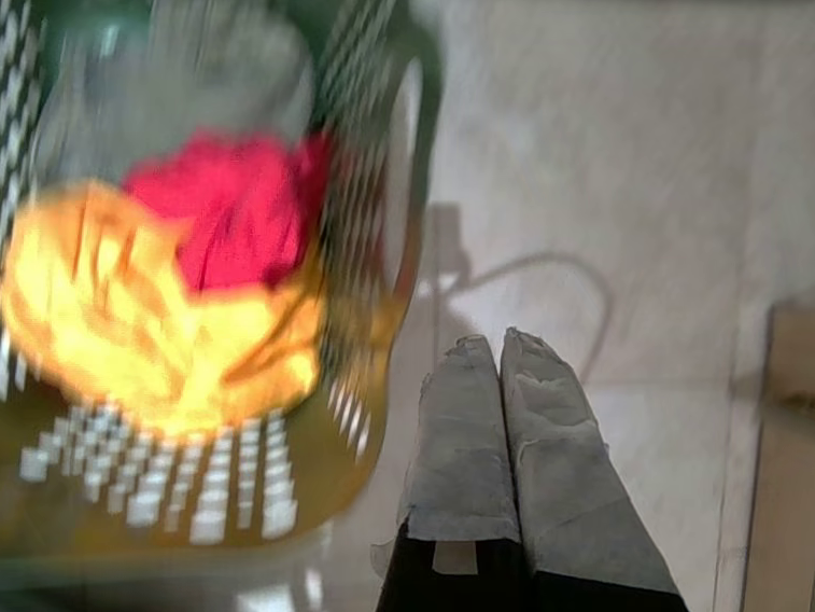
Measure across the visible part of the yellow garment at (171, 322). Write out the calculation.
True size ≈ 23.6 cm
Endpoints: (3, 271), (317, 366)
Size in pixels = sqrt((317 - 3)^2 + (366 - 271)^2) = 328 px
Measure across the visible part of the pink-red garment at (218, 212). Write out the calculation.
True size ≈ 12.6 cm
Endpoints: (151, 211), (318, 214)
Size in pixels = sqrt((318 - 151)^2 + (214 - 211)^2) = 167 px
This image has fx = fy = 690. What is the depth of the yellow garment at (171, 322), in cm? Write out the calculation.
Depth = focal length * true size / size in pixels = 690 * 23.6 / 328 = 49.6 cm
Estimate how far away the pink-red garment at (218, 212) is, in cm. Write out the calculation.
Depth = focal length * true size / size in pixels = 690 * 12.6 / 167 = 52.1 cm
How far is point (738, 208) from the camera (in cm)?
77.2
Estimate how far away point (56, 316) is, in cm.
50.3
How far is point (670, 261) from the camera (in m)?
0.762
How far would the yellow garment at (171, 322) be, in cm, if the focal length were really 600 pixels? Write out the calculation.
Depth = focal length * true size / size in pixels = 600 * 23.6 / 328 = 43.2 cm
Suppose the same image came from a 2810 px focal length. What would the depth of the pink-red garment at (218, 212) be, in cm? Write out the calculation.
Depth = focal length * true size / size in pixels = 2810 * 12.6 / 167 = 212.0 cm
